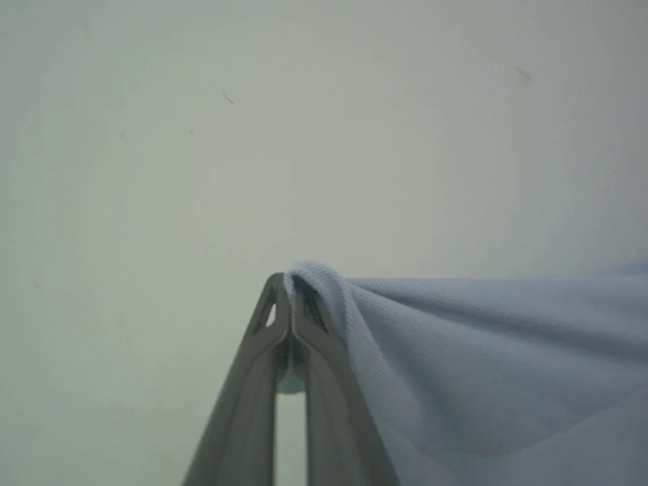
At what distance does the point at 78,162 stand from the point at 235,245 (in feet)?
0.489

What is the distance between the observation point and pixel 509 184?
0.823 ft

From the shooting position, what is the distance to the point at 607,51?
24.0 cm

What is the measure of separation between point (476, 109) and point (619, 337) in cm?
18.3

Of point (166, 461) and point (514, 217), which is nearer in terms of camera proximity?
point (514, 217)

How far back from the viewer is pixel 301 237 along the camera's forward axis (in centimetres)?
26.0

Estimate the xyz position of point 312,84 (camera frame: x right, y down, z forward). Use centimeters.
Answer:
(-0.9, -12.1, 25.1)

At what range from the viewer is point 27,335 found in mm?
286

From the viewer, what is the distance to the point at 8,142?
0.858 feet

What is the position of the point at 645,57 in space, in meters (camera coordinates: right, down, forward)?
(0.233, -0.135, 0.241)

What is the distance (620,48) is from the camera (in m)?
0.240

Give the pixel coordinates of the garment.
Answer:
[512,337]

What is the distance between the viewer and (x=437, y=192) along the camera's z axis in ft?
0.831

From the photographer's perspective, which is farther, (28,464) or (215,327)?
(28,464)

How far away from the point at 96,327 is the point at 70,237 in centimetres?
8.2

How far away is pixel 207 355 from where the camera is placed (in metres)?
0.286

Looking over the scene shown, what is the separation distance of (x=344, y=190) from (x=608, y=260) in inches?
8.00

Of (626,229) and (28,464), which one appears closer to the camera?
(626,229)
